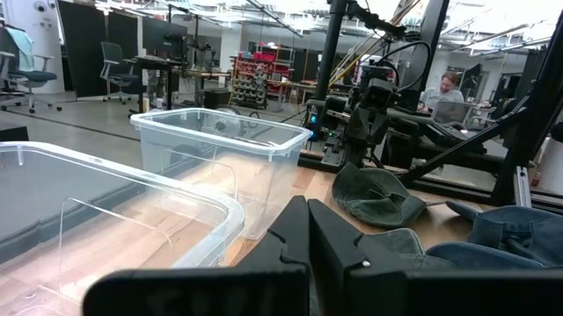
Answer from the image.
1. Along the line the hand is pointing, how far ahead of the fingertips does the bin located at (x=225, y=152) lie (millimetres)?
I'd say 278 millimetres.
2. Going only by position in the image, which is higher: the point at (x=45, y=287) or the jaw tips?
The jaw tips are higher in the image.
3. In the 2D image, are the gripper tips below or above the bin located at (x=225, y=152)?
In the 2D image, the gripper tips are below the bin located at (x=225, y=152).
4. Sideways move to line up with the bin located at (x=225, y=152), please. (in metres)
Something like 0.092 metres left.
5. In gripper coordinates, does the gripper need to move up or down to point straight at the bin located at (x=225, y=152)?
Move the gripper down.
